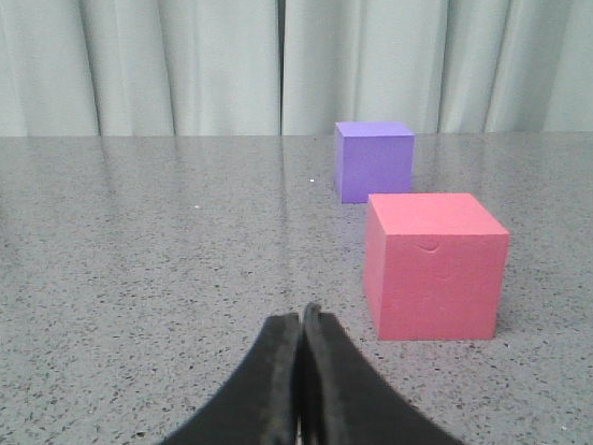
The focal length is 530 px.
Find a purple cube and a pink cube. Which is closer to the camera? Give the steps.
Purple cube: at (374, 151), depth ≈ 44.5 cm
Pink cube: at (435, 245), depth ≈ 25.1 cm
Compare the depths: 25.1 < 44.5
Closer to the camera: pink cube
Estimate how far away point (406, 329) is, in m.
0.269
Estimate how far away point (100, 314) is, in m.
0.297
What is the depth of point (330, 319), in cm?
11.5
